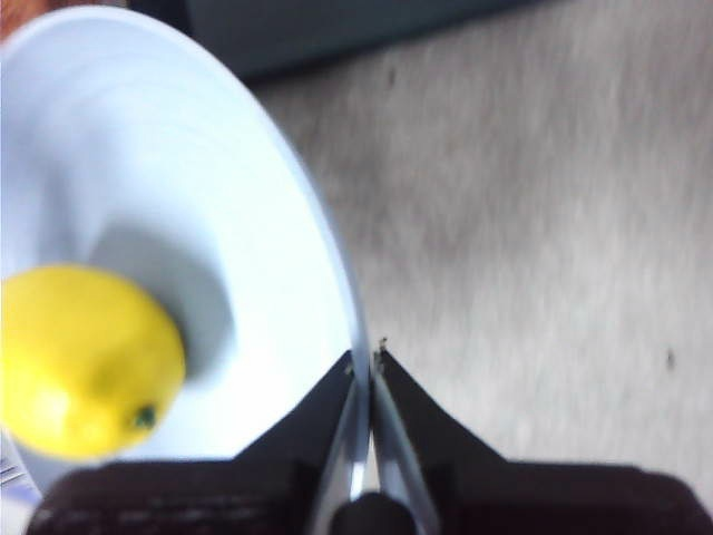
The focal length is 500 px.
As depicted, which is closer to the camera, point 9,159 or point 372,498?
point 372,498

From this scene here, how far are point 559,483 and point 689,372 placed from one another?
172mm

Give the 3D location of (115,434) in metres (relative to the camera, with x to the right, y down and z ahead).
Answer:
(-0.080, 0.054, 0.162)

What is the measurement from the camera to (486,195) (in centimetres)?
22.1

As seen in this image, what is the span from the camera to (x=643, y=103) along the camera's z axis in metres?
0.188

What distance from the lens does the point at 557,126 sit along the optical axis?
0.667ft

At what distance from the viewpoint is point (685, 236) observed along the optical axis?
0.187m

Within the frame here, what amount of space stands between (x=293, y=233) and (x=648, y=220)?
0.137m

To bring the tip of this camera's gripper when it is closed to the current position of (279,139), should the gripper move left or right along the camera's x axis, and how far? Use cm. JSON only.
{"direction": "left", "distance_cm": 2.2}

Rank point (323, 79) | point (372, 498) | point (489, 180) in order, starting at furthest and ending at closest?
point (323, 79)
point (489, 180)
point (372, 498)

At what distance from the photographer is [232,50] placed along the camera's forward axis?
0.270 m

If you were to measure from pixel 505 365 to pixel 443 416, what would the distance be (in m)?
0.143

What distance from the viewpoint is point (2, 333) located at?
16.1 cm

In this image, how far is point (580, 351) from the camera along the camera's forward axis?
211mm

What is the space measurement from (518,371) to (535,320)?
2.5 cm

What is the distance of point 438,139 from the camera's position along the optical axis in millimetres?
228

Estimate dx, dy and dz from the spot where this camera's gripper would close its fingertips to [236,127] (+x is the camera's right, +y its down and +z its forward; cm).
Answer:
(-3.8, -6.9, 2.1)

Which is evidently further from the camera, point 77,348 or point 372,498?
point 77,348

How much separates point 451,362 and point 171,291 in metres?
0.131

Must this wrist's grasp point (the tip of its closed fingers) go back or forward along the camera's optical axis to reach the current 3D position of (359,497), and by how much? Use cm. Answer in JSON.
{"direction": "back", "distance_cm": 4.8}

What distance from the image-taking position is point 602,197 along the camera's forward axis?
0.199 meters

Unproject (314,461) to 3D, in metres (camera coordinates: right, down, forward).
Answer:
(-0.008, 0.030, 0.077)

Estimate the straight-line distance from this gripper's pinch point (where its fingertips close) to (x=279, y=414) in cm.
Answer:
5.6

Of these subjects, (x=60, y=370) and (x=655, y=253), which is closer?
(x=60, y=370)

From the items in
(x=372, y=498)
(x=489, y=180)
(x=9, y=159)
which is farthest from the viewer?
(x=489, y=180)

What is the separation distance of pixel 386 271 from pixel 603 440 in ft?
0.395

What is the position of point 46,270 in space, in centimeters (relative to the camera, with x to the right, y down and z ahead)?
(-11.3, 0.2, 17.8)
